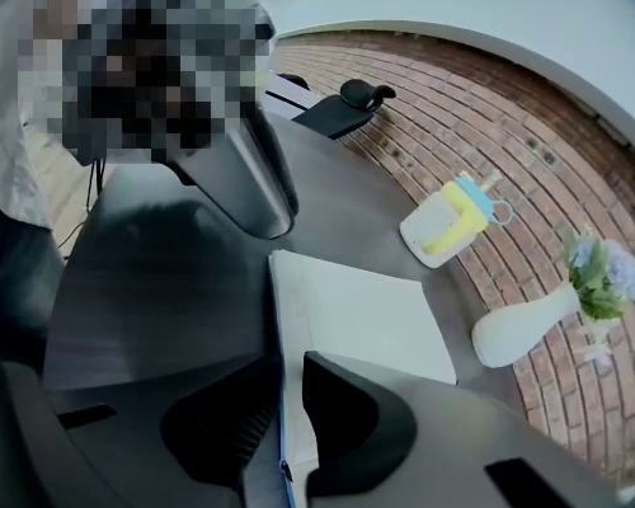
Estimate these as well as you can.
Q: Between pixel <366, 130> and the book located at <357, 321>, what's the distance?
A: 1.06 m.
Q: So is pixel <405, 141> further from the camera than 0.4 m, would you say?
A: Yep.
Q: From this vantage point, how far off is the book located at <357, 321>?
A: 0.16 m.
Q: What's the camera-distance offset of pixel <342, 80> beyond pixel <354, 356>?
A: 0.92 m.
